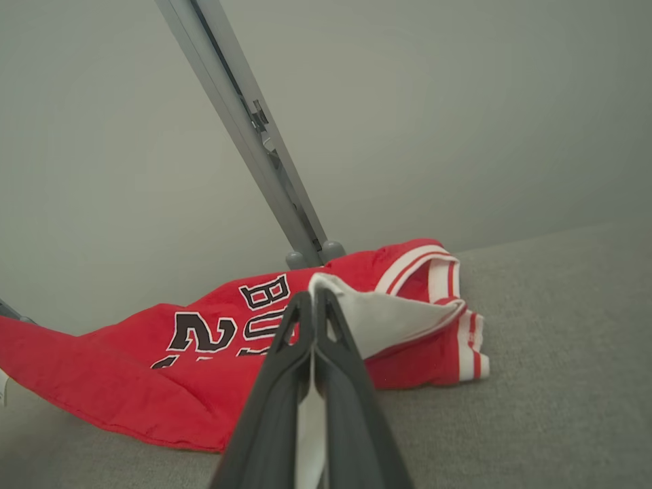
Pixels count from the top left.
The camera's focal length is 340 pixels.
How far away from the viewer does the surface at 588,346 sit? 7.4 in
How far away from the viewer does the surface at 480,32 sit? 16.0 in
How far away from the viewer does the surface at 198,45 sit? 18.0 in
